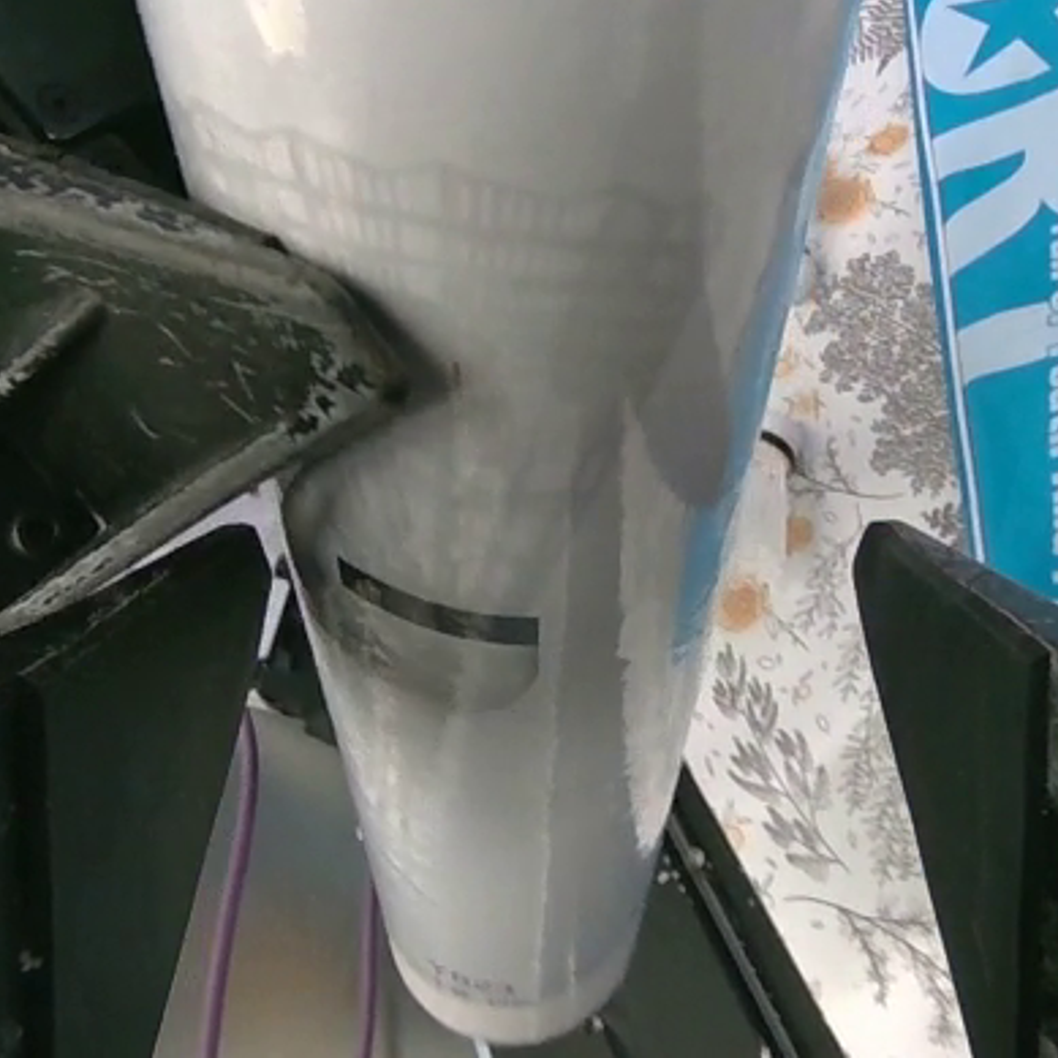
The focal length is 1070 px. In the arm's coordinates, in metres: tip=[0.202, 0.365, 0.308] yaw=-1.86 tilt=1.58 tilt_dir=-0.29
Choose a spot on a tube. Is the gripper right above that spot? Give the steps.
Tube: pixel (496, 17)
Where the gripper would land: (553, 555)
Error right in the picture ≈ 0.055 m, after correcting for the viewing angle (in raw pixels, the point is left of the landing spot)
Error up in the picture ≈ -0.010 m, after correcting for the viewing angle (in raw pixels, the point is above the landing spot)
Picture right, in the arm's axes = (cos(yaw), sin(yaw)) = (cos(-1.86), sin(-1.86)) = (-0.285, -0.958)
Picture up, in the arm's axes = (-sin(yaw), cos(yaw)) = (0.958, -0.285)
Move = error right × picture right + error up × picture up = 0.055 × (-0.285, -0.958) + (-0.010) × (0.958, -0.285) = (-0.025, -0.050) m
Target = tip + move = (0.202, 0.365) + (-0.025, -0.050) = (0.177, 0.315) m
Distance to move = √((-0.025)² + (-0.050)²) = 0.056 m
Lined up (within 0.02 m)? 0.056 ≥ 0.02, so no
